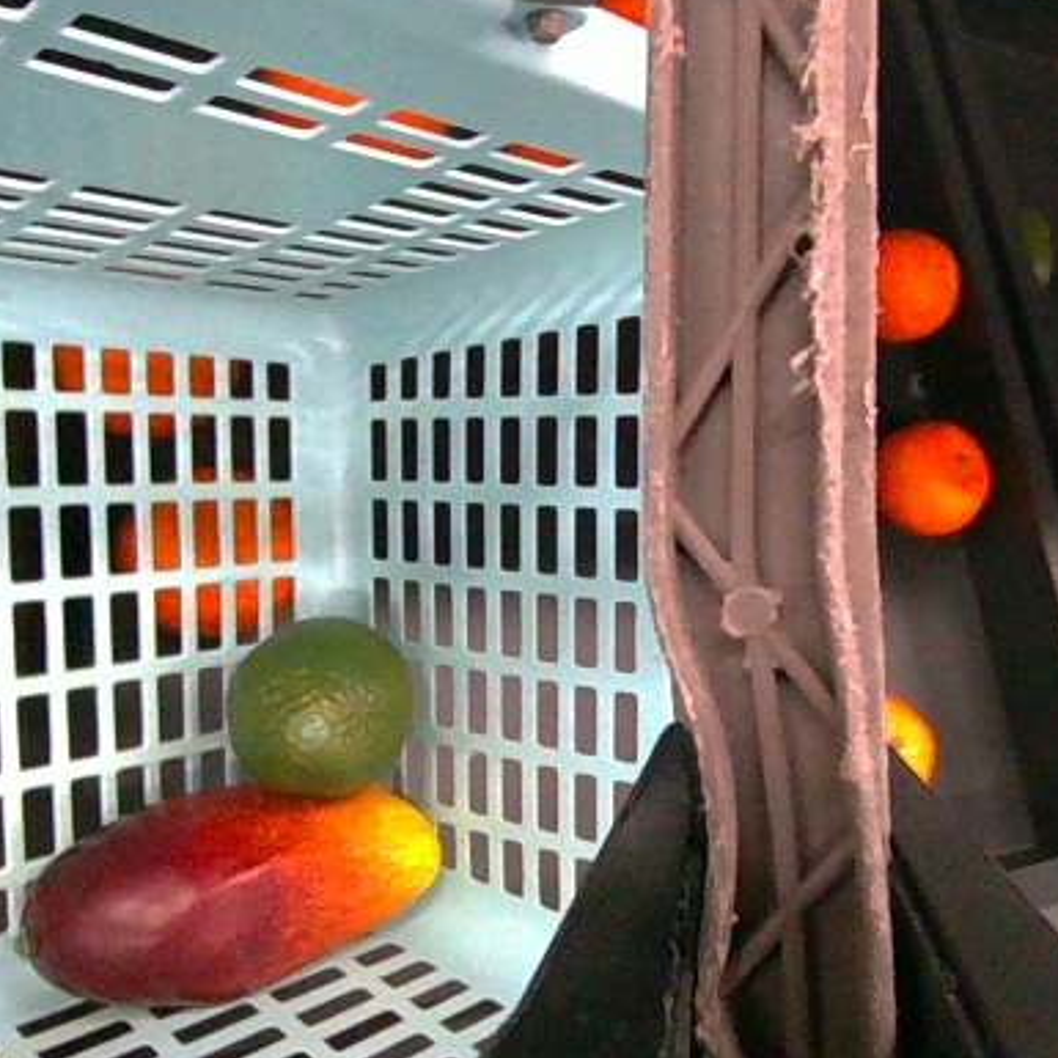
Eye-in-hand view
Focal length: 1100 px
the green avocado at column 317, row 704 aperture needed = 0.055 meters
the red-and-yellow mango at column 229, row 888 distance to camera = 0.302 meters
